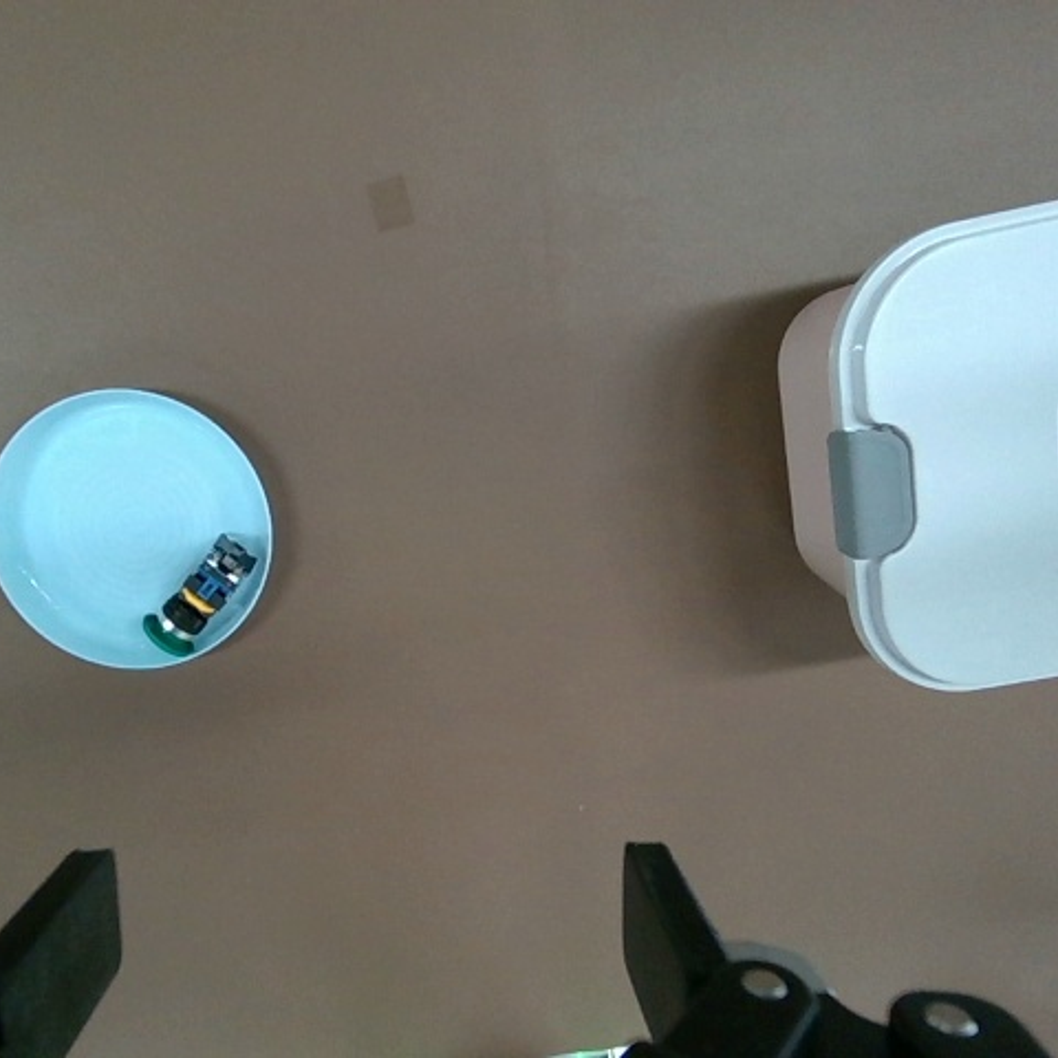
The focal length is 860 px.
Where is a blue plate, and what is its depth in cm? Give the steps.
Pixel: (111, 494)
Endpoints: (128, 391), (128, 666)
Span in pixels = 666 - 391 = 275 px
Real span ~ 18.3 cm
Distance = focal length * real span / span in pixels = 860 * 18.3 / 275 = 57.2 cm
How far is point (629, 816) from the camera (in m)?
0.620
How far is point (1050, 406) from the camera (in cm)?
40.9
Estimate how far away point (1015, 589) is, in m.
0.427
